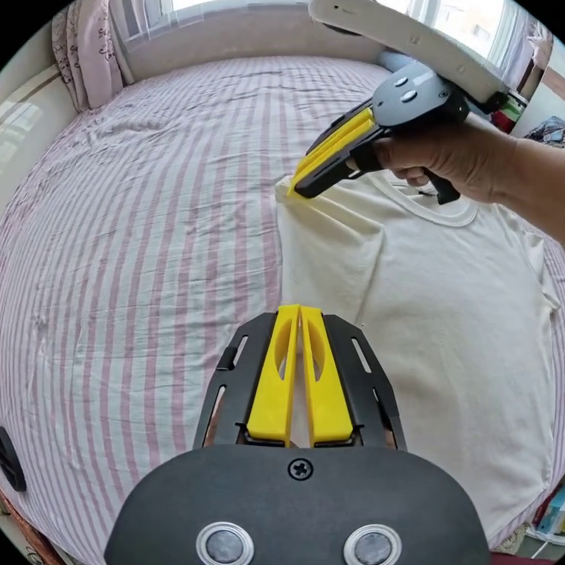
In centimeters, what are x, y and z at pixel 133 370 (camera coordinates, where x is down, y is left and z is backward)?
(10.4, 19.0, -21.2)

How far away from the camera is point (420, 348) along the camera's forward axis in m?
0.213

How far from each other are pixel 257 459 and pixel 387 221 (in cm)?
32.8

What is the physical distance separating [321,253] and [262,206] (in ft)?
0.391

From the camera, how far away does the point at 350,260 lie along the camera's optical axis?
0.265 metres

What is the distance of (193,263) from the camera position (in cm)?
27.2

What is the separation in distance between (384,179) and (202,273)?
0.326 meters

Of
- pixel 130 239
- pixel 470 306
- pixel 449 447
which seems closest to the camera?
pixel 449 447

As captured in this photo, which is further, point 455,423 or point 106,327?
point 106,327

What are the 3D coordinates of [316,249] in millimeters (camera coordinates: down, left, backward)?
(-44, -44, -272)

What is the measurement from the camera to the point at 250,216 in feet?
0.990

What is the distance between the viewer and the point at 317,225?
28.6 cm

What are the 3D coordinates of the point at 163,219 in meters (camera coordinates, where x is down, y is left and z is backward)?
(-0.104, 0.191, -0.304)

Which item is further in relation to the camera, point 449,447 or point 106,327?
point 106,327

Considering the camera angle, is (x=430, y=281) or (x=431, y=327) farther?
(x=430, y=281)

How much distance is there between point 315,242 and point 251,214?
0.106 m

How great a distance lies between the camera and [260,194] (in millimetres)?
321

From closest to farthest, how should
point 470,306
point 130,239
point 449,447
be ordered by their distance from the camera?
point 449,447 < point 470,306 < point 130,239

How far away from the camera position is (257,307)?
24.7cm

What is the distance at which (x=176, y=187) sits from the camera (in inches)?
13.11

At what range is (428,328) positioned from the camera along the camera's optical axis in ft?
0.726

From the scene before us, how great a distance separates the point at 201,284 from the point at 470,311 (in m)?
0.377

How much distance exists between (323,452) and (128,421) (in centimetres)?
27.3
